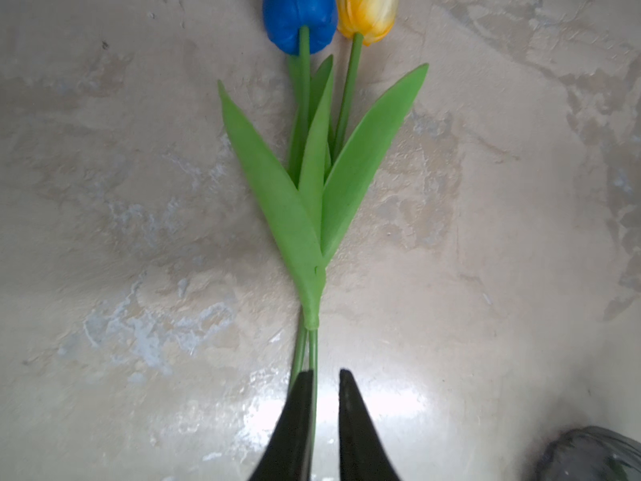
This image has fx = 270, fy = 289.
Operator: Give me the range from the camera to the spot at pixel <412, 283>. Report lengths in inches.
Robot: The spot at pixel <412, 283> sits about 6.5 in away.
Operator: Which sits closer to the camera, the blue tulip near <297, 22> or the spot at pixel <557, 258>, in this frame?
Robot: The blue tulip near <297, 22> is nearer.
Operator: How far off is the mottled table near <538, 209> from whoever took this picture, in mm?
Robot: Depth: 181 mm.
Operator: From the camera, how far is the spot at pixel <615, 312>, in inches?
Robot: 8.0 in.
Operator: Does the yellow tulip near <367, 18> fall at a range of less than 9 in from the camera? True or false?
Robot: true
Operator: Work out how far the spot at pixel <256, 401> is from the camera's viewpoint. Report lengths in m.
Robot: Estimated at 0.149 m.
